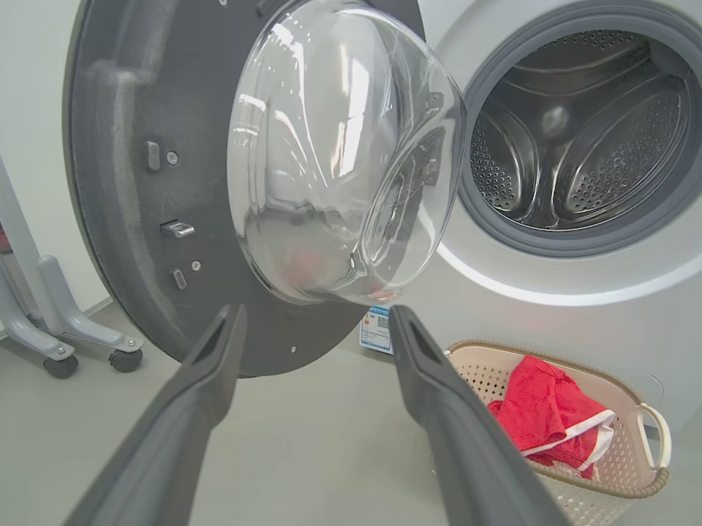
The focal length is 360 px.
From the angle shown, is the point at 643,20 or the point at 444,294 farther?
the point at 444,294

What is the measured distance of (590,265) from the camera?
0.557 metres

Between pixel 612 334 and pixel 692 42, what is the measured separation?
0.394 m

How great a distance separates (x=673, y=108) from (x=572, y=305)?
0.289 metres

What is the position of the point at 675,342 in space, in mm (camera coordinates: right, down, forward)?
(476, 118, 537)

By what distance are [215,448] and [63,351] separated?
325 millimetres

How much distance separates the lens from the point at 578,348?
59.1 cm

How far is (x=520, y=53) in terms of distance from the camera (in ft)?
1.629

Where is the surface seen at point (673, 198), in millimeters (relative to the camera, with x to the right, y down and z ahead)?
(427, -86, 492)

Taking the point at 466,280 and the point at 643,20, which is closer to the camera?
the point at 643,20

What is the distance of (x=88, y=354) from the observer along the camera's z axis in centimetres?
59.9

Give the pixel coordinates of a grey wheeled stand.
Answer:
[53,321]

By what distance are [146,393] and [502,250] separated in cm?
63.6

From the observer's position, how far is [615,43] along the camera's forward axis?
0.463 metres

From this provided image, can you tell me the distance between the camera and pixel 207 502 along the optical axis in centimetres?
42.8

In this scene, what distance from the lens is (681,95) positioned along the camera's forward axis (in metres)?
0.454

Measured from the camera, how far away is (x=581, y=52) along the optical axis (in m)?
0.481
